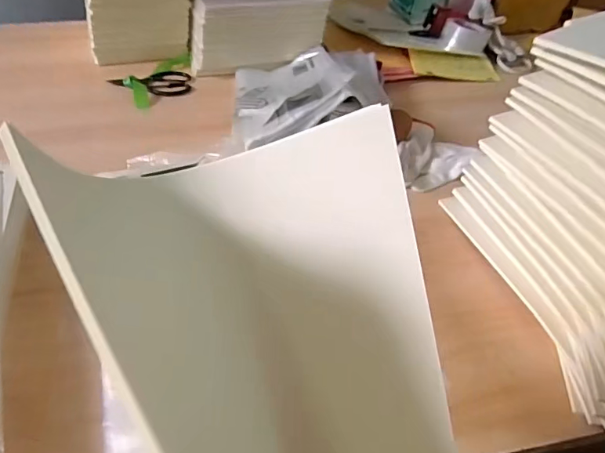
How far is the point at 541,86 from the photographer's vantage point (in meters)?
0.586

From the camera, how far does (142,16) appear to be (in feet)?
3.114

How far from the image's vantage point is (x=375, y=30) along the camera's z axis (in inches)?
45.68

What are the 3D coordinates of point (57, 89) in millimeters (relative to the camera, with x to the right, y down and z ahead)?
(-555, -308, 961)

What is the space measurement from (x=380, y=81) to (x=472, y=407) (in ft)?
2.112

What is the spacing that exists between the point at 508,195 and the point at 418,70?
503 millimetres

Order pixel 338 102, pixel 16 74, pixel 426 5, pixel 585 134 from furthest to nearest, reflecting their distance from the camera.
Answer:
pixel 426 5 → pixel 16 74 → pixel 338 102 → pixel 585 134

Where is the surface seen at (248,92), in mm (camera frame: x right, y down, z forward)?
(-114, -264, 902)

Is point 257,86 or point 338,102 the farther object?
point 257,86

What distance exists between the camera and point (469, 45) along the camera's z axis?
43.72 inches

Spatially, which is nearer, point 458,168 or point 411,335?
point 411,335

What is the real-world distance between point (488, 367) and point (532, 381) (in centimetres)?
4.8

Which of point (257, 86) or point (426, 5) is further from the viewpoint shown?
point (426, 5)

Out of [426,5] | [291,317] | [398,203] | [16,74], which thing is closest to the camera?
[398,203]

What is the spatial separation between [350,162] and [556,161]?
0.413m

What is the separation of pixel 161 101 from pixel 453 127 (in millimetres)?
628

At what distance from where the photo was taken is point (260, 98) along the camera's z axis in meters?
0.860

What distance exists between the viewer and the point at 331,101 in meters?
0.753

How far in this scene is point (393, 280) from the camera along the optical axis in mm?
266

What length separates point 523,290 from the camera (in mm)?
637

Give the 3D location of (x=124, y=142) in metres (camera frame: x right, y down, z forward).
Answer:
(-0.455, -0.213, 1.092)

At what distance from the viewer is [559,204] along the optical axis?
58.2 centimetres

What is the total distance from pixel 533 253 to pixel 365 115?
1.480 ft
